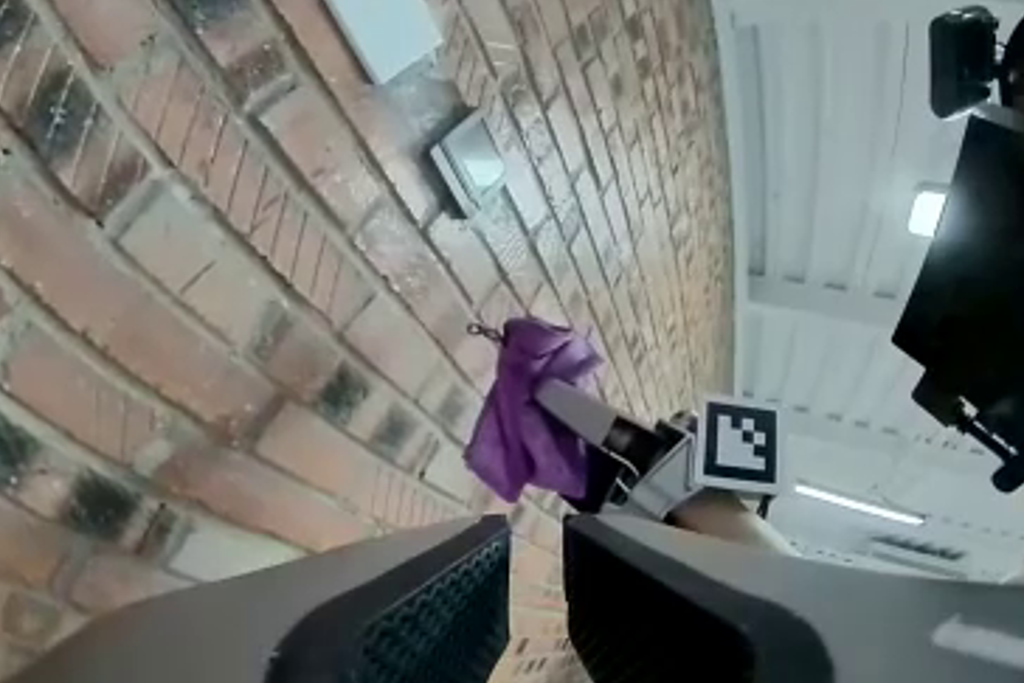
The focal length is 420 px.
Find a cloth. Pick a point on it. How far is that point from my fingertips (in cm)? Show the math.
Where the fingertips would meet: pixel (551, 480), depth: about 11.0 cm
Cloth: pixel (521, 448), depth: about 31.9 cm
Forward = object depth - fingertip depth = 31.9 - 11.0 = 20.9 cm
Right of the fingertips: about -0.8 cm
Down from the fingertips: about 7.5 cm
Straight-line distance = sqrt(forward^2 + right^2 + down^2) = sqrt(20.9^2 + (-0.8)^2 + 7.5^2) = 22.2 cm
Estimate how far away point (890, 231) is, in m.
1.51
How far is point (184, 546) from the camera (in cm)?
25.3
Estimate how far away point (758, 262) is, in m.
2.07
